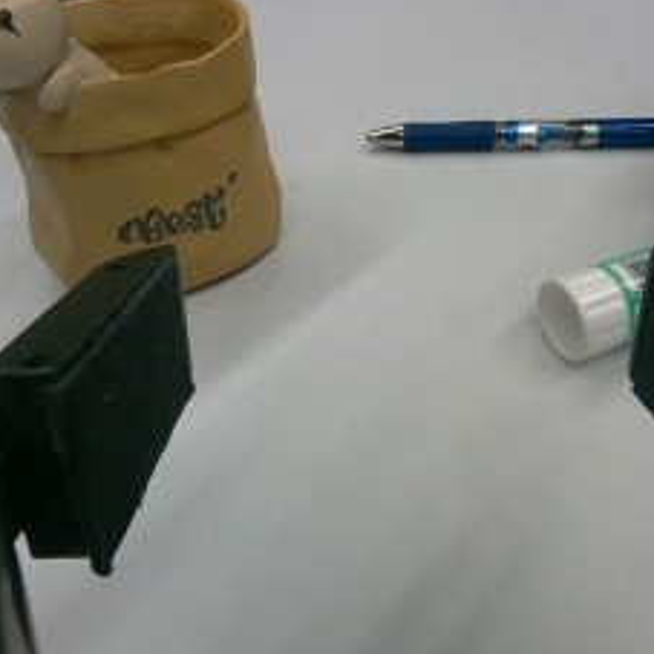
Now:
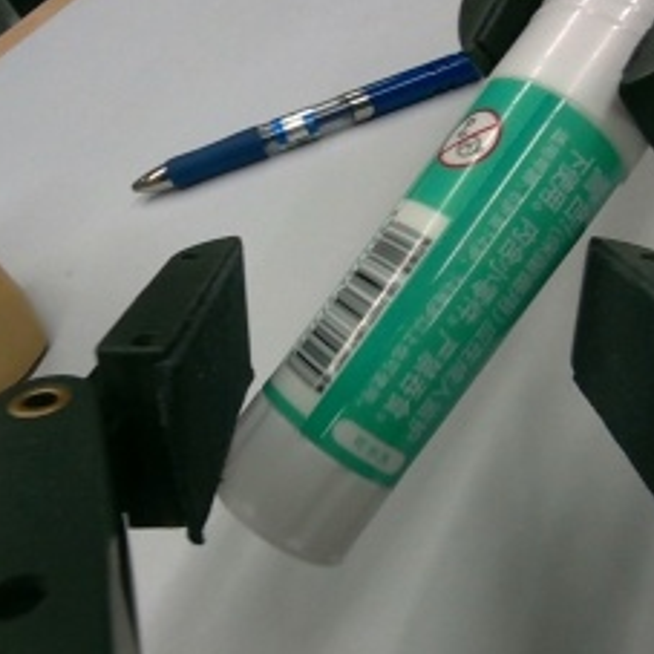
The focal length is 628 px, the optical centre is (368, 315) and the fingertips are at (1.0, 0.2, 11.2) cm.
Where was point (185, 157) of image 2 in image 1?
[424, 126]
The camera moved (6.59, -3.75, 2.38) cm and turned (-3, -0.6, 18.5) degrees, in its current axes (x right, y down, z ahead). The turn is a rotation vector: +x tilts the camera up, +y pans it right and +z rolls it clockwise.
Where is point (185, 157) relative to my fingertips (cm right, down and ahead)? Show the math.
In image 1: (424, 126)
Lens distortion: small
Without the rotation = (424, 126) rotated by (3, 0.6, -18.5) degrees = (362, 81)
Parallax in x = 362 − 185 = 177 px
Pixels from centre = 362 − 368 = -6 px
Depth = (focal length × move right − pixels from centre × move ahead) ÷ parallax = (628 × 6.59 − (-6) × 2.38) ÷ 177 = (4138.52 − (-14.28)) ÷ 177 = 4152.8 ÷ 177 = 23.5 cm
Right of the camera = (x − centre x) × depth ÷ focal length = (185 − 368) × 23.5 ÷ 628 = -6.8 cm
Down from the camera = (y − centre y) × depth ÷ focal length = (157 − 315) × 23.5 ÷ 628 = -5.9 cm
Offset = (right, down, depth) − fingertips = (-6.8, -5.9, 23.5) − (1.0, 0.2, 11.2) = (-7.8, -6.1, 12.3) cm
Between the fingers? no
